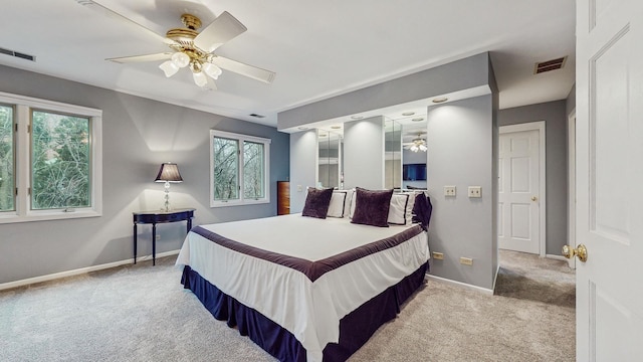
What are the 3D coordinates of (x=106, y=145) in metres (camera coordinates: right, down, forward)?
(-3.04, -0.51, 3.62)

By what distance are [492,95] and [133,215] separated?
507cm

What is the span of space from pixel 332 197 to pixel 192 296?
2.09 m

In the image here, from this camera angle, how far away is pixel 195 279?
2754mm

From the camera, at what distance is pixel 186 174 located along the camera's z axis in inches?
177

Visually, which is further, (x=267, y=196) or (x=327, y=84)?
(x=267, y=196)

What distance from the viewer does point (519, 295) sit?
2.76 metres

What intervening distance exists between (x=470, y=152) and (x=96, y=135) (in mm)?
4867

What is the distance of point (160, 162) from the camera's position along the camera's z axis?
4.17 m

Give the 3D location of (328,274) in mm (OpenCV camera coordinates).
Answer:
(43, 606, 1664)

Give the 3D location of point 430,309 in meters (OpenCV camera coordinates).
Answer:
(1.05, 1.23, 2.46)

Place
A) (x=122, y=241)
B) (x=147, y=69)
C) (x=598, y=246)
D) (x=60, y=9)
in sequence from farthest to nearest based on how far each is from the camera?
(x=122, y=241)
(x=147, y=69)
(x=60, y=9)
(x=598, y=246)

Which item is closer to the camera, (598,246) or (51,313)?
(598,246)

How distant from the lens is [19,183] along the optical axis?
3.02 metres

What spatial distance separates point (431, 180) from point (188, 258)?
3022 mm

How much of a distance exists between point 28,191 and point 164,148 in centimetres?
162

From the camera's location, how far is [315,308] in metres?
1.54

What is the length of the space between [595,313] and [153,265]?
4485mm

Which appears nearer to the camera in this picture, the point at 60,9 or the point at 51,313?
the point at 60,9

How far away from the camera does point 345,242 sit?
222 cm

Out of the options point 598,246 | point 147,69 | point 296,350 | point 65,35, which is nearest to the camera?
point 598,246

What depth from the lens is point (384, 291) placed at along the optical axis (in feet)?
7.23

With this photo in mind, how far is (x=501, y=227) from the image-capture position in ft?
15.0
